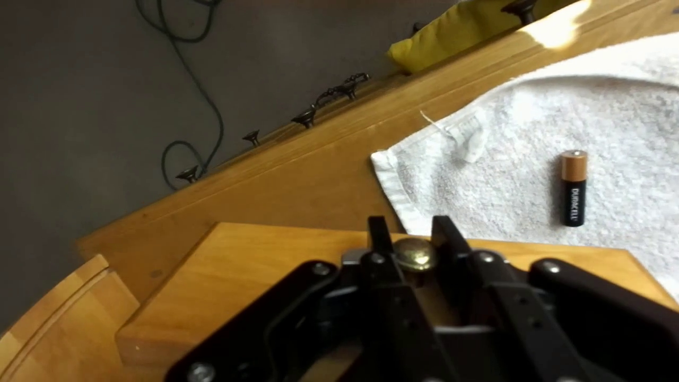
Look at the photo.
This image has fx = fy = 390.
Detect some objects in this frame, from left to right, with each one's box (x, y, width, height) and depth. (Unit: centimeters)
- white towel: [371, 33, 308, 267], 25.9 cm
- yellow cushion: [387, 0, 189, 73], 50.4 cm
- Duracell AA battery: [561, 150, 27, 77], 23.4 cm

